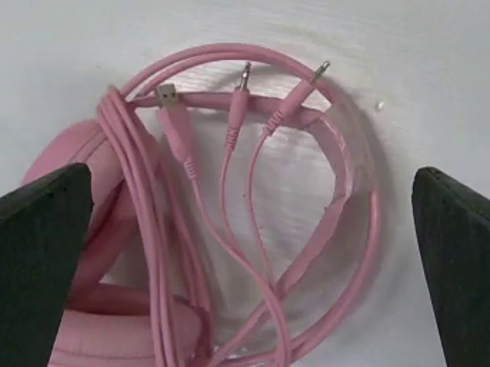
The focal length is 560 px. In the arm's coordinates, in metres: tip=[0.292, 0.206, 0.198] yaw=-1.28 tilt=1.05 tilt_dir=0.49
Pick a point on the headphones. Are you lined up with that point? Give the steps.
Headphones: at (102, 326)
Spot straight below the gripper: (363, 186)
Error right in the picture ~ -0.113 m
Error up in the picture ~ -0.067 m
Picture right, in the arm's axes = (cos(yaw), sin(yaw)) = (cos(-1.28), sin(-1.28)) = (0.287, -0.958)
Picture up, in the arm's axes = (-sin(yaw), cos(yaw)) = (0.958, 0.287)
Move = error right * picture right + error up * picture up = -0.113 * (0.287, -0.958) + (-0.067) * (0.958, 0.287) = (-0.097, 0.089) m
Target = tip + move = (0.292, 0.206) + (-0.097, 0.089) = (0.195, 0.295) m
Length of the move = sqrt((-0.097)**2 + 0.089**2) = 0.132 m
Lined up (within 0.02 m)? 0.132 >= 0.02, so no
